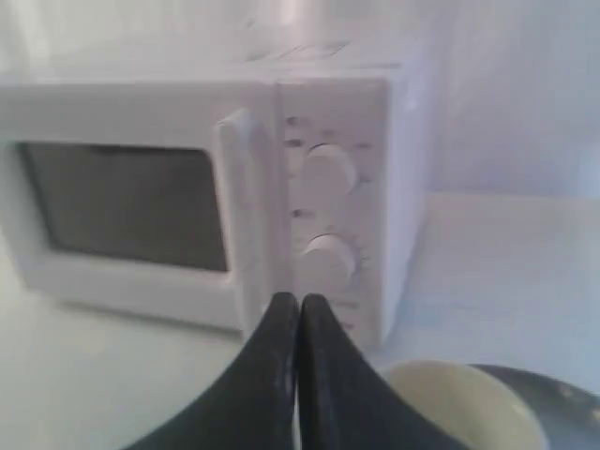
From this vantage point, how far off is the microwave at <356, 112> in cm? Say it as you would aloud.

Thirty-one centimetres

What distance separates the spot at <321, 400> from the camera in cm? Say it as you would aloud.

Seven centimetres

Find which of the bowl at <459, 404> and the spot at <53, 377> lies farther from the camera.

The spot at <53, 377>

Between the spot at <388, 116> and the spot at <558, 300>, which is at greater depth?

The spot at <558, 300>

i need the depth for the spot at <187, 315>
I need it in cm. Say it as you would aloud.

Forty-eight centimetres

